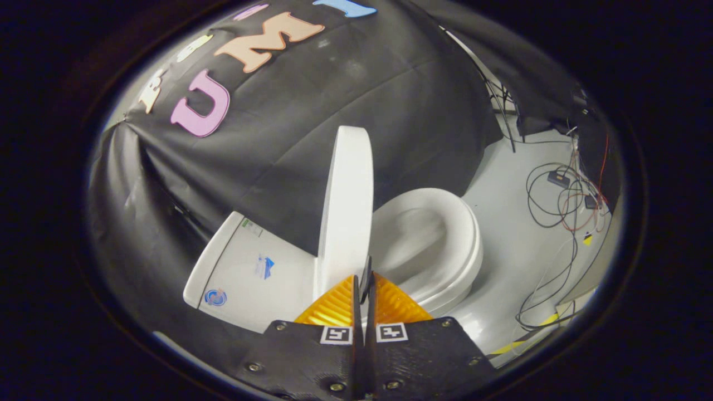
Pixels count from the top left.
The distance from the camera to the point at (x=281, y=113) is 54.8 cm.
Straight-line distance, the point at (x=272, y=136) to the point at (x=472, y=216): 70.8 cm.
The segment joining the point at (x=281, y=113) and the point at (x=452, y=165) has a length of 76.9 cm.
